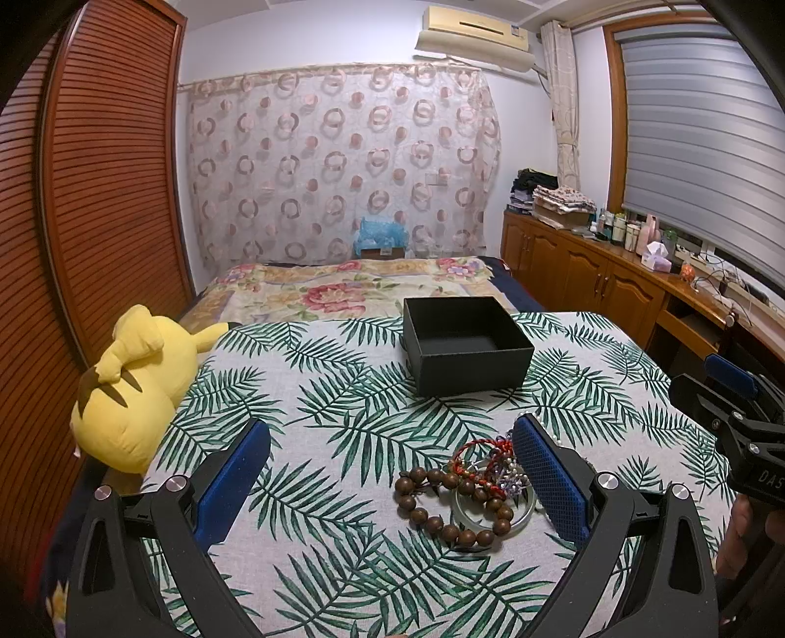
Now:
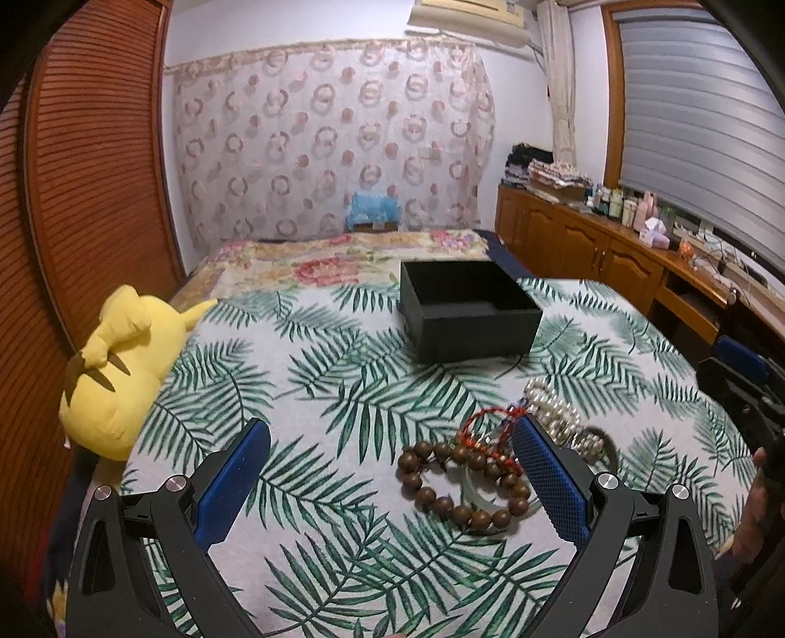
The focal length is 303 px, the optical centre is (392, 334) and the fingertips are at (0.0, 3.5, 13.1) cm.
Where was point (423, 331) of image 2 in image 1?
[421, 367]
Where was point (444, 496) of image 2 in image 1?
[435, 516]
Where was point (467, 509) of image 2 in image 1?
[456, 528]
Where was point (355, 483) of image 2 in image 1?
[356, 503]
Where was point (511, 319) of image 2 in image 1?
[504, 355]
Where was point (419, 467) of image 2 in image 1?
[413, 490]
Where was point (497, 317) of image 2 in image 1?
[491, 354]
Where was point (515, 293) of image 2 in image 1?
[510, 330]
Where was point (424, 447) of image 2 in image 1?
[419, 473]
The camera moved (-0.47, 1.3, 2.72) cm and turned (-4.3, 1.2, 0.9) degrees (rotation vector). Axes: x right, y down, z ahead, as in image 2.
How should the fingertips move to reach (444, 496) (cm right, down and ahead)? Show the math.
Same point in image 1: (435, 516)
Lens distortion: too large to triangulate
Depth ≈ 17.9 cm
Right of the camera ≈ 3.5 cm
Down from the camera ≈ 10.8 cm
From the fingertips = (right, down, depth) − fingertips = (3.5, 10.8, 17.9) − (0.0, 3.5, 13.1) = (3.5, 7.3, 4.8) cm
Between the fingers? no
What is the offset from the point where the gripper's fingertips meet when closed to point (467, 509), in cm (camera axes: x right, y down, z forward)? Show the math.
Same point in image 1: (456, 528)
Lens distortion: noticeable, but triangulation still works here
Without the rotation = (456, 528) rotated by (4.3, -1.2, -0.9) degrees = (450, 496)
Shift in x = 450 − 467 = -17 px
Pixels from centre = 450 − 392 = 58 px
Depth = (focal length × move right − pixels from centre × move ahead) / shift = (303 × (-0.47) − 58 × 2.72) / (-17) = (-142.41 − 157.76) / (-17) = -300.17 / (-17) = 17.7 cm
Right of the camera ≈ 5.1 cm
Down from the camera ≈ 12.0 cm
From the fingertips = (right, down, depth) − fingertips = (5.1, 12.0, 17.7) − (0.0, 3.5, 13.1) = (5.1, 8.5, 4.6) cm
Between the fingers? no
